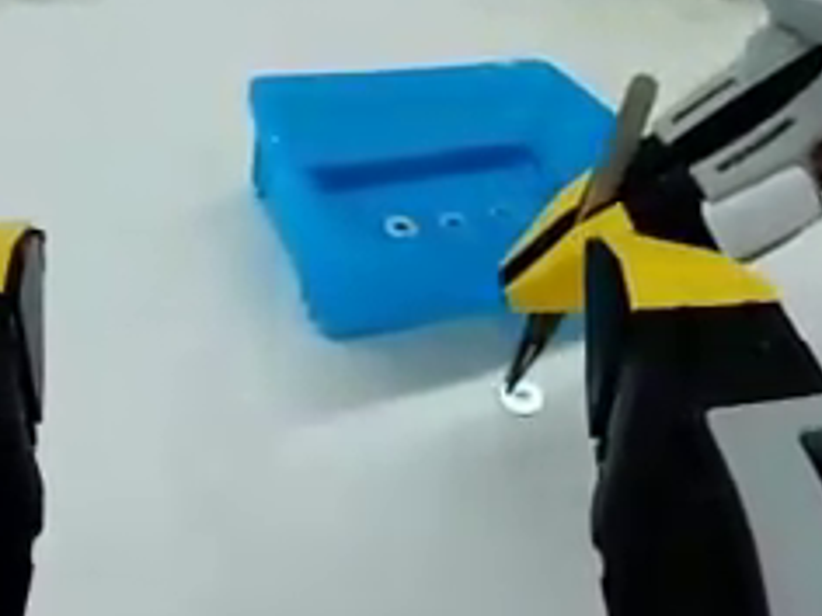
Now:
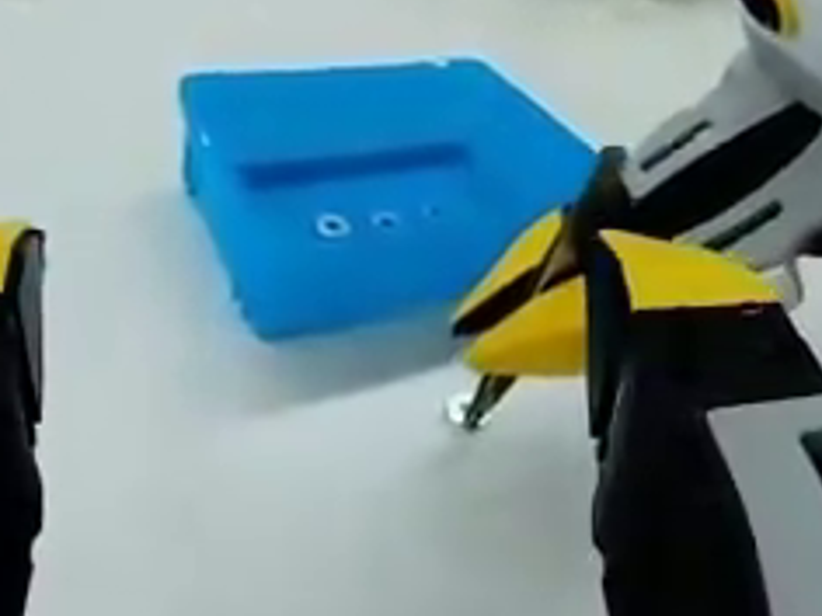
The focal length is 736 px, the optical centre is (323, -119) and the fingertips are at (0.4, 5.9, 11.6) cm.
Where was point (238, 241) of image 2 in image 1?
[307, 243]
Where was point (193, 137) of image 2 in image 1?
[262, 140]
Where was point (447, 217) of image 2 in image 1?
[511, 217]
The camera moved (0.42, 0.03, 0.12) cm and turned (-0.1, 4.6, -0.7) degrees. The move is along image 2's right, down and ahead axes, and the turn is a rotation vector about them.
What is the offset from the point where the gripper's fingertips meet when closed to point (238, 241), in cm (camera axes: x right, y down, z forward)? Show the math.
Same point in image 1: (307, 243)
Lens distortion: too large to triangulate
Estimated depth ≈ 24.0 cm
Right of the camera ≈ -3.0 cm
Down from the camera ≈ 12.9 cm
Offset = (right, down, depth) - fingertips = (-3.0, 12.9, 24.0) - (0.4, 5.9, 11.6) = (-3.4, 7.0, 12.4) cm
Would the fingertips close on that exact spot? no
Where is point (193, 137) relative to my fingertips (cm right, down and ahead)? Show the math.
Same point in image 1: (262, 140)
Lens distortion: small
With the camera's turn undone = (262, 140) rotated by (0.1, -4.6, 0.7) degrees = (199, 140)
Disparity in x = 199 - 193 = 6 px, too small to triangulate
Estimated depth ≈ 28.6 cm
Right of the camera ≈ -5.3 cm
Down from the camera ≈ 10.5 cm
Offset = (right, down, depth) - fingertips = (-5.3, 10.5, 28.6) - (0.4, 5.9, 11.6) = (-5.7, 4.6, 17.0) cm
Would the fingertips close on that exact spot? no
